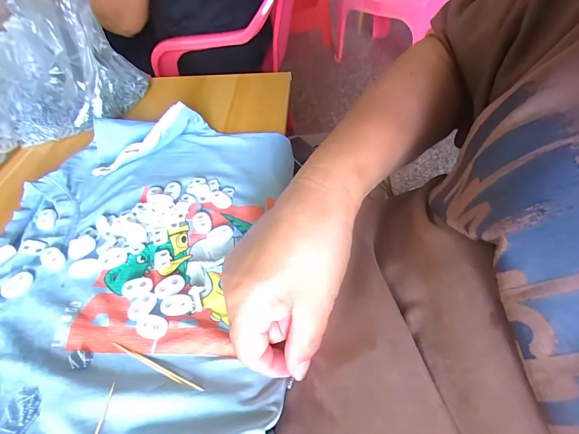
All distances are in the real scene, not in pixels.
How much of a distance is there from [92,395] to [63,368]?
0.112 ft

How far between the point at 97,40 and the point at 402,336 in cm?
46.4

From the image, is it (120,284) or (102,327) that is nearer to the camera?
(102,327)

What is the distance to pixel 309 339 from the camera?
0.199m

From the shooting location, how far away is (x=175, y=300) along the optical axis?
25.1 centimetres

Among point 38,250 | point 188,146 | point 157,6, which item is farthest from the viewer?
point 157,6

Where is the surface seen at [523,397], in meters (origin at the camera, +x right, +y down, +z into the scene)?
(0.089, 0.069, 0.129)

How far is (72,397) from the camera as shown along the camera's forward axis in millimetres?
208

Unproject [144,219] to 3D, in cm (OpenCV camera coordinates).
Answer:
(-13.3, 0.2, 30.9)

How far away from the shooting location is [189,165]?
1.179ft

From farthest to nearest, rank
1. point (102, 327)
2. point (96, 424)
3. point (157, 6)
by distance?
1. point (157, 6)
2. point (102, 327)
3. point (96, 424)

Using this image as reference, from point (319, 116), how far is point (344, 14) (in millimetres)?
467

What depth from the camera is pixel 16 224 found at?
318mm

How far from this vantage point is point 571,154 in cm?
12.9

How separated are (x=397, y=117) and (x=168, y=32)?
2.399 ft

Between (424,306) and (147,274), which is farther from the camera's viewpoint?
(147,274)

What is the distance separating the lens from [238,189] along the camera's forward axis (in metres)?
0.327

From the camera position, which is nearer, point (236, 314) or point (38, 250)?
point (236, 314)

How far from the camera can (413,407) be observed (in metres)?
0.153

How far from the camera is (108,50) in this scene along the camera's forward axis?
428mm

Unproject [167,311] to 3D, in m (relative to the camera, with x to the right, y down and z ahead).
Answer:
(-0.088, 0.068, 0.245)

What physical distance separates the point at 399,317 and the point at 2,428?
244 mm

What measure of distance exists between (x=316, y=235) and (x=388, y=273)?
0.172 ft
